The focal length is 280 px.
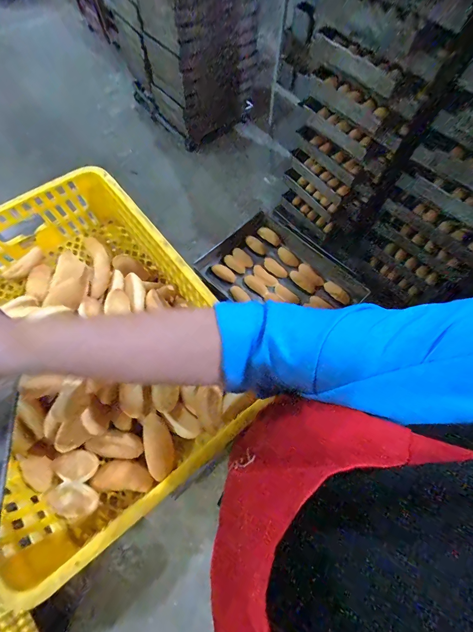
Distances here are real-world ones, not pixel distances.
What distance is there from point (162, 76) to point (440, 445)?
2.53 m

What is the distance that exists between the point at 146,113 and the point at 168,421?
2.50 m

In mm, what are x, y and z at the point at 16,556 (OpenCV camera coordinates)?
(-277, 301, 350)

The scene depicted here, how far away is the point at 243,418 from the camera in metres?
0.38

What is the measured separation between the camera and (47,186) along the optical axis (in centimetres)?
57.8

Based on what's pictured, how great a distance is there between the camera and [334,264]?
992 millimetres

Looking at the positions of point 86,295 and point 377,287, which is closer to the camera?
point 86,295

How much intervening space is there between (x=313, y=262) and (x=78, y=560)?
38.57 inches

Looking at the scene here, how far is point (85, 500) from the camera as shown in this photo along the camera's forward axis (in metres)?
0.42

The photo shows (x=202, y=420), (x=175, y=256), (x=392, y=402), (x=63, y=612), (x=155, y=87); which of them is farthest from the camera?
(x=155, y=87)

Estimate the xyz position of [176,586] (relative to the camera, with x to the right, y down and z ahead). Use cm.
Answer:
(-24.0, 108.4, 111.9)

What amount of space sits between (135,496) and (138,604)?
41.18 inches

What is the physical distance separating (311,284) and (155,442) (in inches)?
30.45

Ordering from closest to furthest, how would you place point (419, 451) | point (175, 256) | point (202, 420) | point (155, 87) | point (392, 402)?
point (419, 451) < point (392, 402) < point (202, 420) < point (175, 256) < point (155, 87)

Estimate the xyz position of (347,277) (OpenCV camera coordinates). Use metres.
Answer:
(0.392, -0.135, 0.987)

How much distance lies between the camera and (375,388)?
7.67 inches

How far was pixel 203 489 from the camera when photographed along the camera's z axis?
126.6 centimetres

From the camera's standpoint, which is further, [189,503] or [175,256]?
[189,503]

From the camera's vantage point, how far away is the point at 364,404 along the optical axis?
19.7 centimetres

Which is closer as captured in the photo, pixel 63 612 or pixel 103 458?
pixel 103 458

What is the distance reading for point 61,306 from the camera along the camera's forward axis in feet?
1.64

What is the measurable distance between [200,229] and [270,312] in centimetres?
171.5

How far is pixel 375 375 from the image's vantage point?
0.650ft
